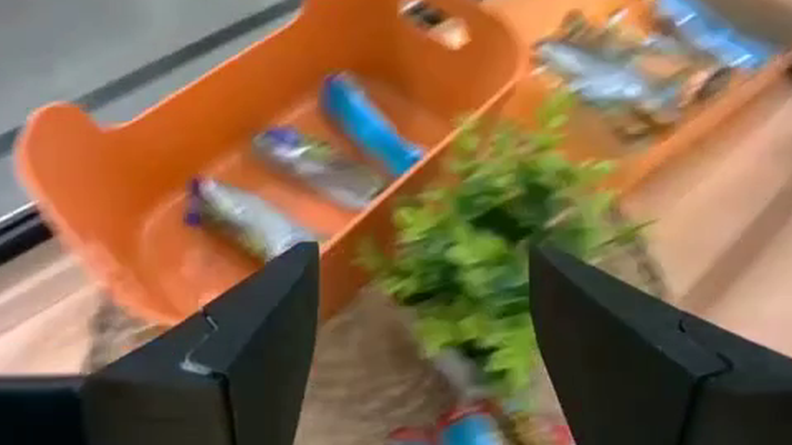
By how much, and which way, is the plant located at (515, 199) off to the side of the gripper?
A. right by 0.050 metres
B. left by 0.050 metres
A

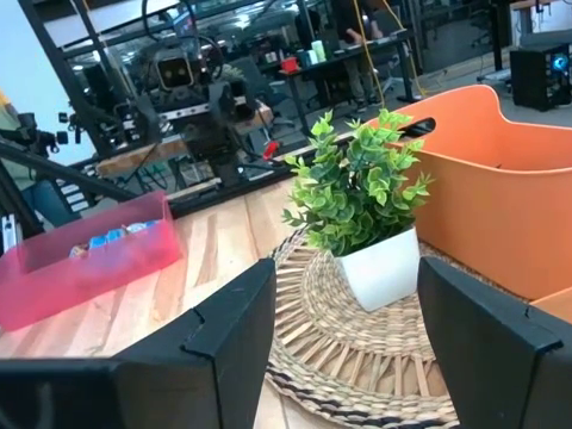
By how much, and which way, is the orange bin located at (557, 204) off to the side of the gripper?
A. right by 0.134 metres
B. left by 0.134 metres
A

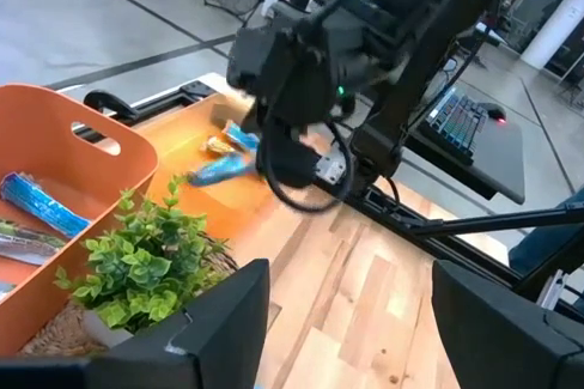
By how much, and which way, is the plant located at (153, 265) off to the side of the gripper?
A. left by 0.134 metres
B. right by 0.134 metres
A

